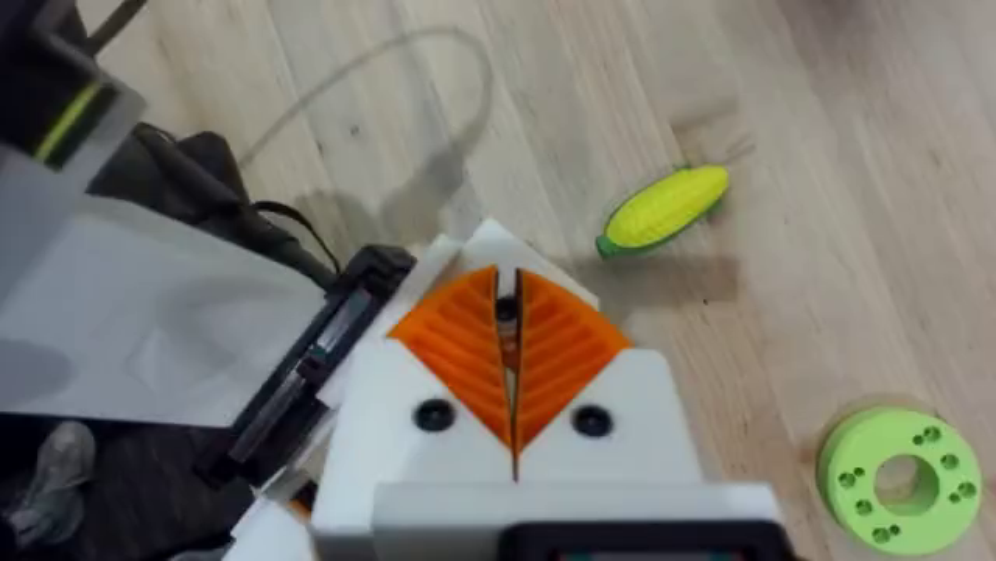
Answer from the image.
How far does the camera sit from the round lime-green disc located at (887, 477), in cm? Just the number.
37

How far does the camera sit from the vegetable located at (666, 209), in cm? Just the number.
35

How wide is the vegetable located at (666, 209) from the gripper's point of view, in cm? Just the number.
3

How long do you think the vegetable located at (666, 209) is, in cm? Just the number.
9

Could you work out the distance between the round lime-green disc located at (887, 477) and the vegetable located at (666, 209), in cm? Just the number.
23

